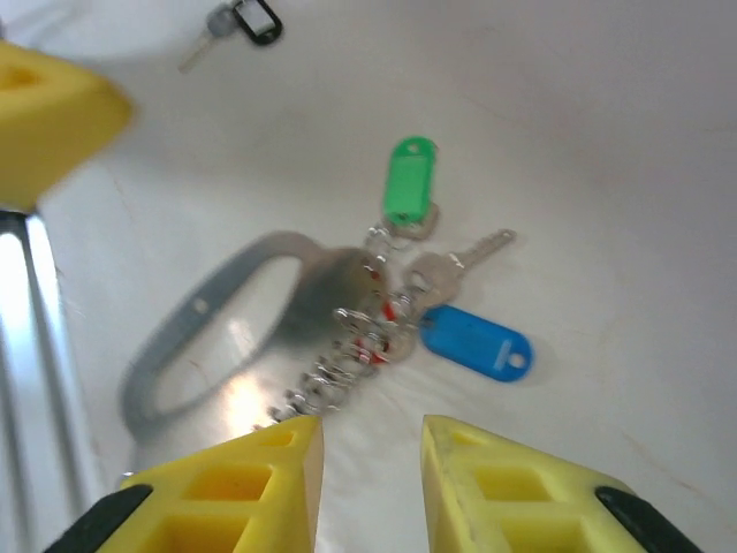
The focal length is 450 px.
(1) If detections are sorted by top-left-origin y in descending order, which comes first, the black-headed key seen at (249, 21) or the bare silver key seen at (461, 258)?
Solution: The bare silver key
(2) After rotating the frame by 180°, which direction from the black-headed key seen at (249, 21), left or right, would you look to find the green-headed key seen at (409, 184)?
Solution: Left
(3) From the camera's view, which way, right or left, would the black-headed key seen at (249, 21) need to slide to meet the gripper?
Solution: Right
(4) If your eyes travel down the frame, which of the blue-headed key seen at (475, 341) or the black-headed key seen at (249, 21) is the final one they meet?
Solution: The blue-headed key
